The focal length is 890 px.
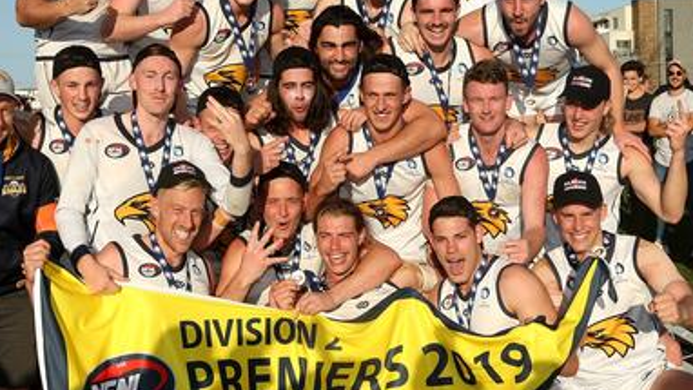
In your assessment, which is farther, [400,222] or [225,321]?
[400,222]

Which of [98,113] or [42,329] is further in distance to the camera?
[98,113]

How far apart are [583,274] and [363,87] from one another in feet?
5.63

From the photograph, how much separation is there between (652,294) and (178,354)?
8.59ft

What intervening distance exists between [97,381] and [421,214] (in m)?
2.26

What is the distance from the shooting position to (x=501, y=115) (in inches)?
220

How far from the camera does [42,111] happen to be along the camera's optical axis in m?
6.58

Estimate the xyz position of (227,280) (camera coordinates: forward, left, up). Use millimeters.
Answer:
(5111, 684, -489)

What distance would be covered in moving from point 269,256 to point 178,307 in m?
0.68

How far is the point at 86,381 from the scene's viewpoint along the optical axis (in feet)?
14.6

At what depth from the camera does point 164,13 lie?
567 cm

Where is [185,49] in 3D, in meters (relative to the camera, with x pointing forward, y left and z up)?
(6.04, 1.11, 1.00)

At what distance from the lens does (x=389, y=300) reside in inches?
191

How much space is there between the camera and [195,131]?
531 cm

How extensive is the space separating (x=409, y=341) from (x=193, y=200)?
1378 millimetres

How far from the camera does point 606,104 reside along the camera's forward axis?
5.83m

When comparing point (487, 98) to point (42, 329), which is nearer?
point (42, 329)

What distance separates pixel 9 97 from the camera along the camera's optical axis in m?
5.20

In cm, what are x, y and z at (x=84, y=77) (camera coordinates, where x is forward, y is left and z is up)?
(534, 160, 72)

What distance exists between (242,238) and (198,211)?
739 mm

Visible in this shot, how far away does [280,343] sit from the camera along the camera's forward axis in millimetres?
4703
